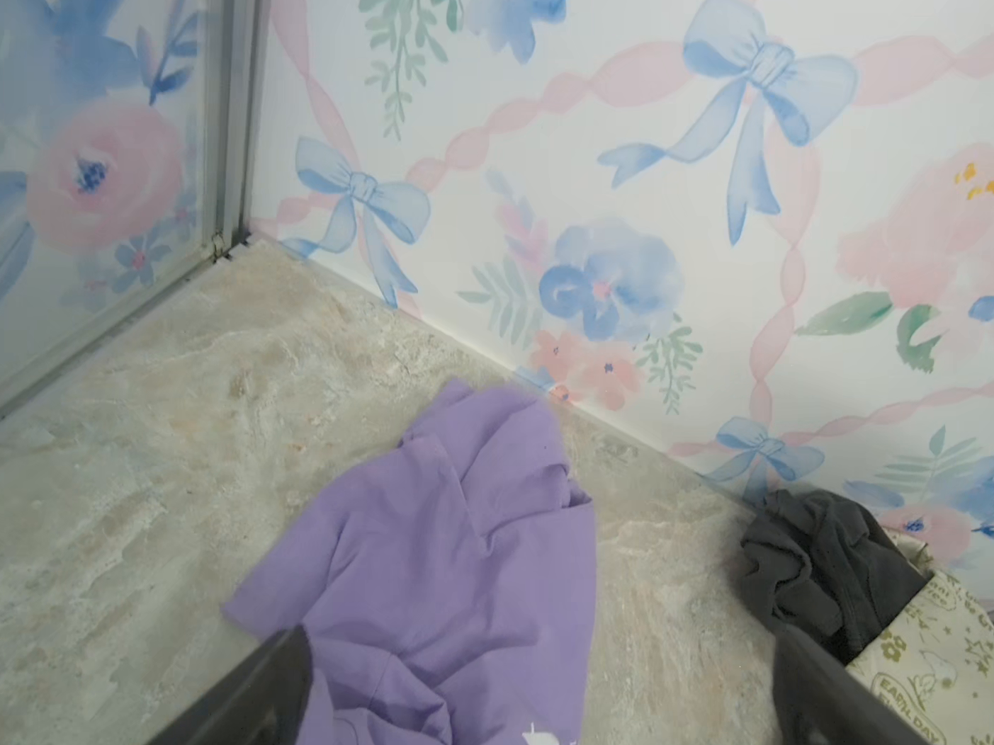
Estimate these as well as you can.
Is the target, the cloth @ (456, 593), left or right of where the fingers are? Left.
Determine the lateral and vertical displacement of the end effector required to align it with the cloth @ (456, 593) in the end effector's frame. Left 0.06 metres, down 0.21 metres.
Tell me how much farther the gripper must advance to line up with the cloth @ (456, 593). About 0.20 metres.
